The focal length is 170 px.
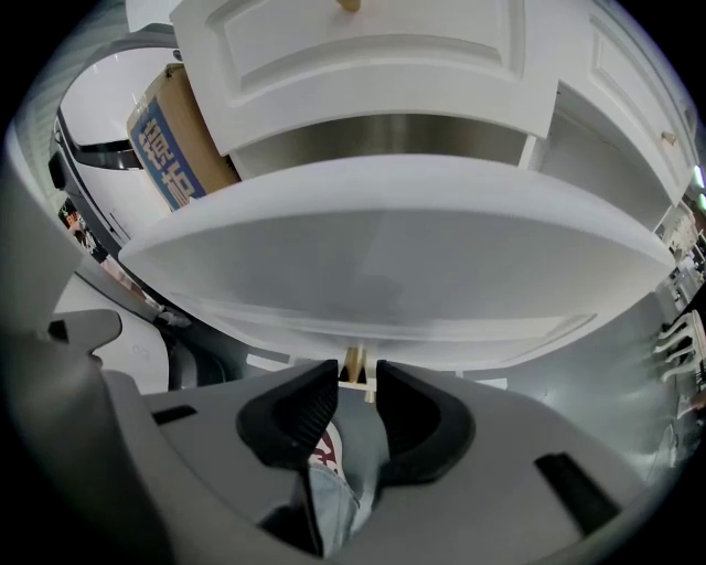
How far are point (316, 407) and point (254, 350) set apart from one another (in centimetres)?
61.4

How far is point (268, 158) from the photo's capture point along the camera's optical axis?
6.30 inches

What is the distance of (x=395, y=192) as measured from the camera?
40 mm

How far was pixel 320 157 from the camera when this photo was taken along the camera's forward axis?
0.532 ft

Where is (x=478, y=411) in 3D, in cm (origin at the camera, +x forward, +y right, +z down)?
(4.4, 4.5, 4.8)

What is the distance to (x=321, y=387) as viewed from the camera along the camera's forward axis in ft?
0.27

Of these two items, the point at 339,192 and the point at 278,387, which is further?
the point at 278,387

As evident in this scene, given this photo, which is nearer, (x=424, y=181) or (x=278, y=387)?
(x=424, y=181)

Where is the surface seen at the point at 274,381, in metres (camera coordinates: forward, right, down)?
(0.068, -0.039, 0.048)

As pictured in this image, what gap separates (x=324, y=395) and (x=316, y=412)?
0.037ft

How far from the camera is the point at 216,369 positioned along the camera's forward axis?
0.44 m

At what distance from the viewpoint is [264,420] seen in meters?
0.04

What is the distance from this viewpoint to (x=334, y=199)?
0.143 feet

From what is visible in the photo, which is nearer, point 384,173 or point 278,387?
point 384,173

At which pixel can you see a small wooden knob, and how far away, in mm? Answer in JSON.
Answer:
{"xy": [355, 362], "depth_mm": 108}

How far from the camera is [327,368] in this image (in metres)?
0.09

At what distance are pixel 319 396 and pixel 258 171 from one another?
250mm

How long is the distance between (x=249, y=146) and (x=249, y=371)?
25.67 inches
